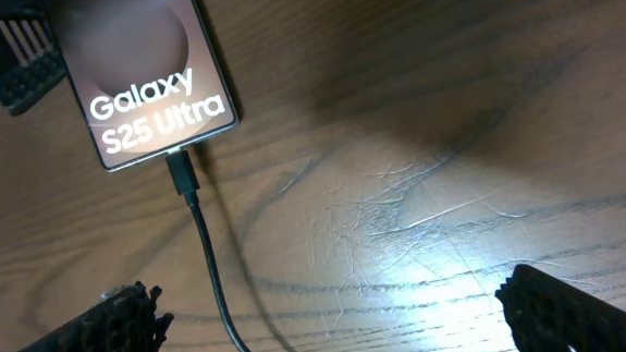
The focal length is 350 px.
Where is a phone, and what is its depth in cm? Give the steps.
Pixel: (154, 98)
Opposite edges: (73, 86), (208, 37)
Apparent span = sqrt((208 - 73)^2 + (86 - 37)^2) = 144 px
Actual span ≈ 7.9 cm
Distance = focal length * actual span / apparent span = 350 * 7.9 / 144 = 19.2 cm
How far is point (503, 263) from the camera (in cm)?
15.9
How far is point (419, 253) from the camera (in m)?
0.171
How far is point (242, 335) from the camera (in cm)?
21.4
